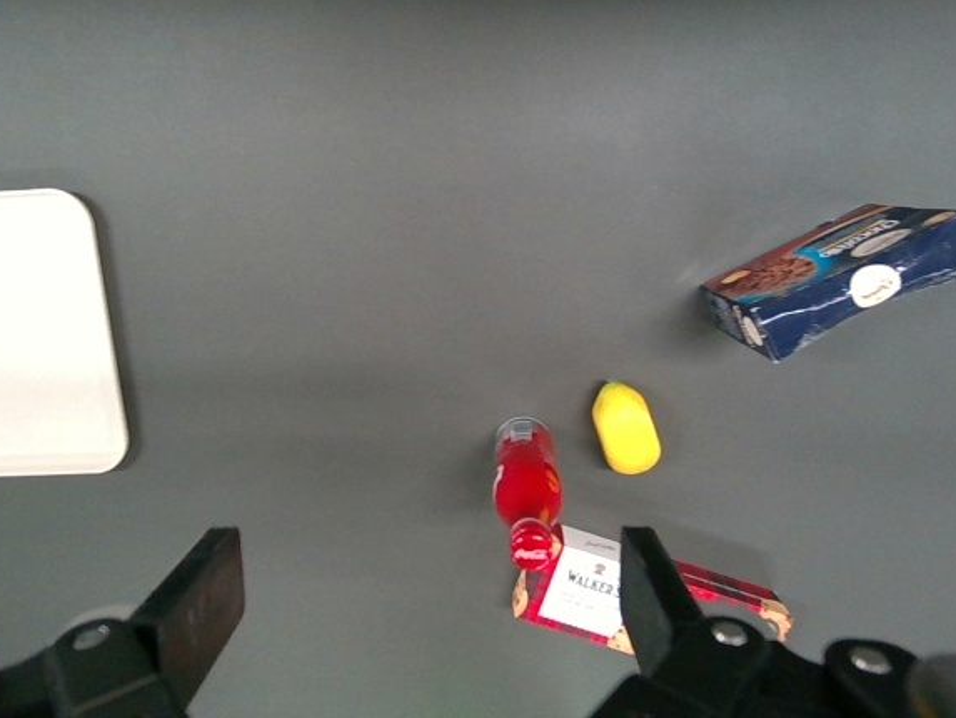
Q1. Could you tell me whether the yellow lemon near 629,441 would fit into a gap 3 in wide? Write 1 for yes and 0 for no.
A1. 1

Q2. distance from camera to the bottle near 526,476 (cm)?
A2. Depth: 47.6 cm.

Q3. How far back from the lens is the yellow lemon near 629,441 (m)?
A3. About 0.541 m from the camera.

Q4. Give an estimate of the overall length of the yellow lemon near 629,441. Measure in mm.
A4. Around 81 mm long.

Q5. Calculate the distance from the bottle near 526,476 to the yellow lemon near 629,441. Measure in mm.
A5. About 115 mm.

